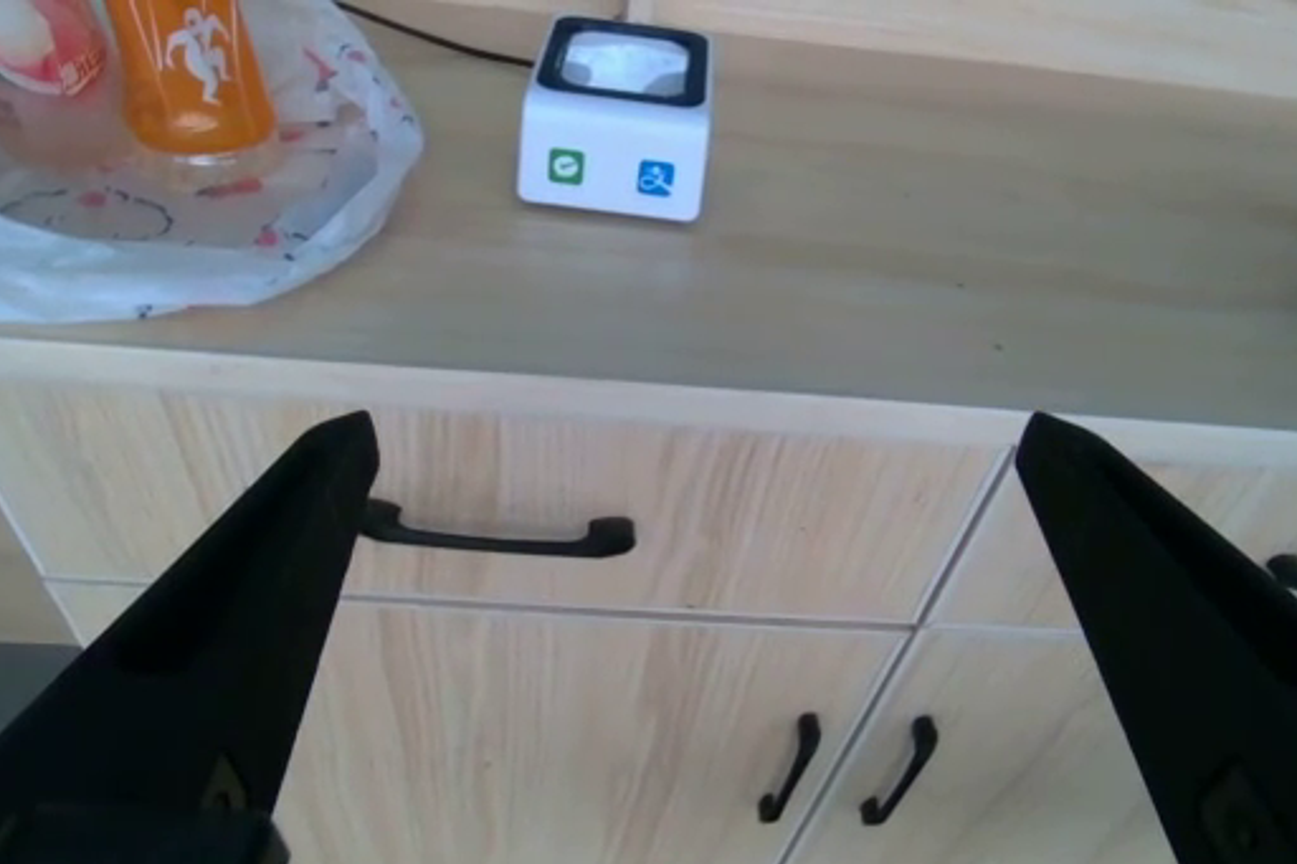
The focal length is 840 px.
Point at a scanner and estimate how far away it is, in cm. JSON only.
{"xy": [621, 115], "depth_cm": 40.2}
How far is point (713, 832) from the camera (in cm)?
61.2
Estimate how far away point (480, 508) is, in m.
0.38
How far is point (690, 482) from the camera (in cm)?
36.9
